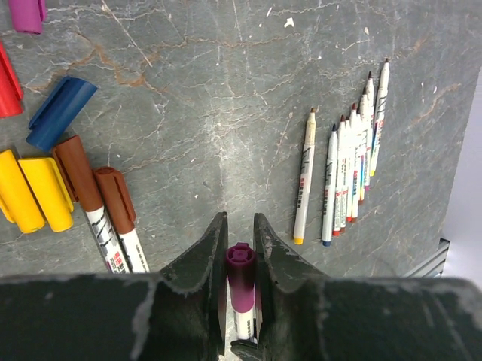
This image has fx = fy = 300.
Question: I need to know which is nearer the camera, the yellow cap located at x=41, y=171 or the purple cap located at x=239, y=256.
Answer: purple cap

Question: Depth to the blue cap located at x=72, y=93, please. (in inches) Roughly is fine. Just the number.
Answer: 6

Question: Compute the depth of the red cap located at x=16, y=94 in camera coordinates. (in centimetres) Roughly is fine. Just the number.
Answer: 14

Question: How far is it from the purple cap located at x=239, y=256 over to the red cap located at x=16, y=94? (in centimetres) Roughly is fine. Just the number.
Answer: 13

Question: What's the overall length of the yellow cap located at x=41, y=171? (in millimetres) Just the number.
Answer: 40

